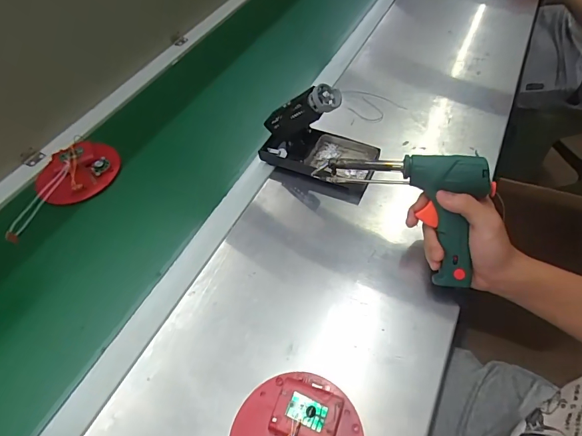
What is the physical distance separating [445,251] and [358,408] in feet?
0.60

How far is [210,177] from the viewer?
3.590 ft

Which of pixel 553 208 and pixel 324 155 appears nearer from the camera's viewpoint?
pixel 324 155

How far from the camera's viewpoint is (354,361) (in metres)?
0.40

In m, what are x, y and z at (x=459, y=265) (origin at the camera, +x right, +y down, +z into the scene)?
(0.183, 0.051, 0.406)

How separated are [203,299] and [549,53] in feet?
3.31

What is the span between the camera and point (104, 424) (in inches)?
15.57

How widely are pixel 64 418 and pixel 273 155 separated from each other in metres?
0.39

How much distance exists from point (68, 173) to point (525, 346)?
1203 millimetres

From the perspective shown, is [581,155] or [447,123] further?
[581,155]

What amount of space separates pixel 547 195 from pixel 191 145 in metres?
0.96

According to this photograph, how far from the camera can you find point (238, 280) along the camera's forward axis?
0.47 m

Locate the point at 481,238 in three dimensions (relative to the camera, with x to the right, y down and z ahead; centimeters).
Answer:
(19.7, 2.1, 38.1)

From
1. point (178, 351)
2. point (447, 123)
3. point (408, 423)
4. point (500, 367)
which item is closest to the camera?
point (408, 423)

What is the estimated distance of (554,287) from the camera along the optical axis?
385 millimetres

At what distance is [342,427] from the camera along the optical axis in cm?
36.6

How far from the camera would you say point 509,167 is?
116.0 cm

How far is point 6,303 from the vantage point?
561 millimetres

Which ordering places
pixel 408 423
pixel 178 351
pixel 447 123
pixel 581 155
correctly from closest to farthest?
pixel 408 423, pixel 178 351, pixel 447 123, pixel 581 155

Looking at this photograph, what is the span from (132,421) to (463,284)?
0.36 m

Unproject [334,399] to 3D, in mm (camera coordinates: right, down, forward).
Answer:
(41, 169, 365)

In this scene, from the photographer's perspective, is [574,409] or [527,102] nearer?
[574,409]

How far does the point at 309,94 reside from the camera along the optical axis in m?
0.47
